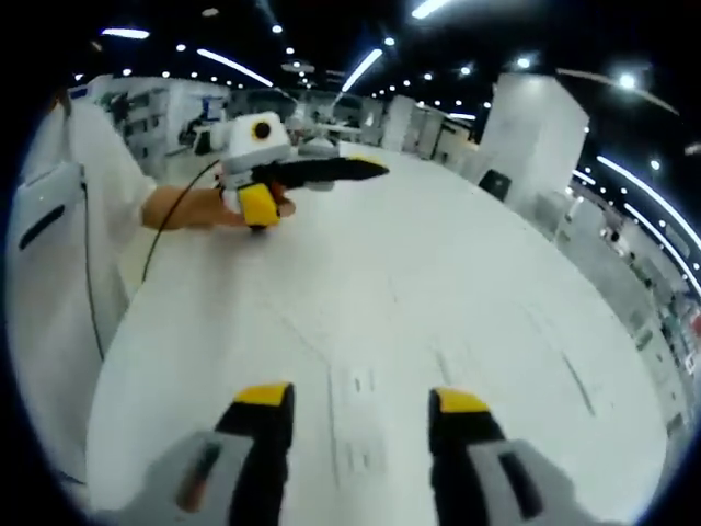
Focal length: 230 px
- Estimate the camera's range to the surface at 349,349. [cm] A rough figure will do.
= 19
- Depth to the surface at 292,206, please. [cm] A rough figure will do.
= 25
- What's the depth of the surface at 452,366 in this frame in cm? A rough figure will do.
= 20
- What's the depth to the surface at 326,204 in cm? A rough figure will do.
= 43
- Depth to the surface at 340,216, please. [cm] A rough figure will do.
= 39
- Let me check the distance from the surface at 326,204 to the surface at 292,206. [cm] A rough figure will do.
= 19
